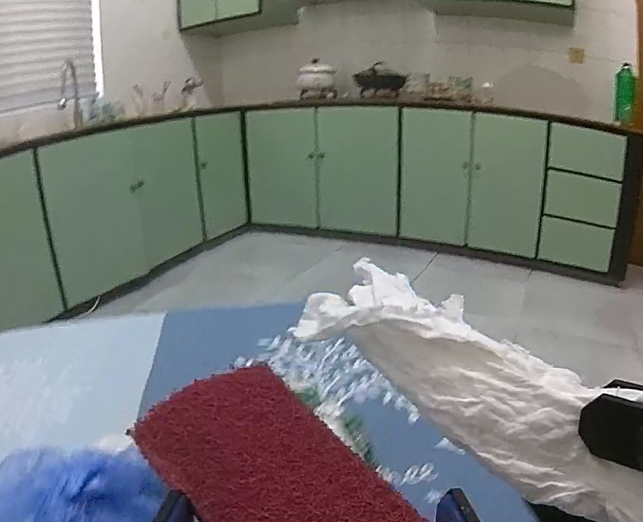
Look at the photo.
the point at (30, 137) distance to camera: 6ft
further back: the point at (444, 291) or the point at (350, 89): The point at (350, 89)
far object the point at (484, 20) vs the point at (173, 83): The point at (173, 83)
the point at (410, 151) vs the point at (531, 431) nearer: The point at (531, 431)
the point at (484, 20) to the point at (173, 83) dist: 6ft
